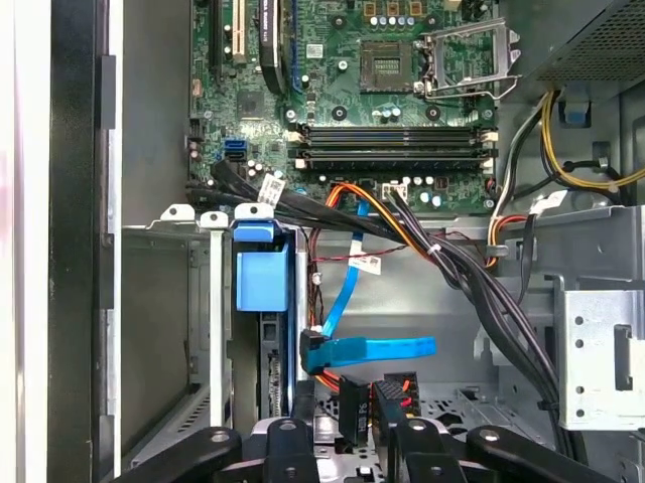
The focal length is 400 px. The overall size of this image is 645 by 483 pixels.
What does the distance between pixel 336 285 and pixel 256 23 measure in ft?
0.723

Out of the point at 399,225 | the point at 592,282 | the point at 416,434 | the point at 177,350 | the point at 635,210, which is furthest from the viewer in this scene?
the point at 177,350

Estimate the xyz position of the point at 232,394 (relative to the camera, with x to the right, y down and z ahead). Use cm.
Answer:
(-4.0, 6.8, 18.1)

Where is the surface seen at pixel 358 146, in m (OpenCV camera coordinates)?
(0.029, -0.076, 0.307)

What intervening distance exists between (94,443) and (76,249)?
0.261 ft

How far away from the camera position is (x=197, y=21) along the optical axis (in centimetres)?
32.4

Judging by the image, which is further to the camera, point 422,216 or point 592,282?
point 422,216

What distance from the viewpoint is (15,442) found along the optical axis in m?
0.337

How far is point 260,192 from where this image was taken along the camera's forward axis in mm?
252

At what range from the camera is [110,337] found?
0.167 m

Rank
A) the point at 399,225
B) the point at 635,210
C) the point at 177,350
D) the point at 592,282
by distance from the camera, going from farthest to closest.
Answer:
the point at 177,350
the point at 399,225
the point at 592,282
the point at 635,210

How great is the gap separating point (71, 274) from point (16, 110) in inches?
10.75

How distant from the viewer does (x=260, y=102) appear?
0.319 m

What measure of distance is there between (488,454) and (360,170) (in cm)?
23.7

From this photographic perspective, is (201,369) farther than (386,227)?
Yes

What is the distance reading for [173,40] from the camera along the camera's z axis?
0.927 ft

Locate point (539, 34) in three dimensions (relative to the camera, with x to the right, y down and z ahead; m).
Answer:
(0.147, -0.142, 0.265)

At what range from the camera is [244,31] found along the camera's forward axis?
311 millimetres

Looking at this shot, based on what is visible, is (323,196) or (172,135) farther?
(323,196)

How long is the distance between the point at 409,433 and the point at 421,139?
244mm

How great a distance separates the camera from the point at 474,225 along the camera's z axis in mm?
325

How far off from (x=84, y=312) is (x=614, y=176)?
0.382 metres

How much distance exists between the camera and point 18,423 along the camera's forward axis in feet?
1.107
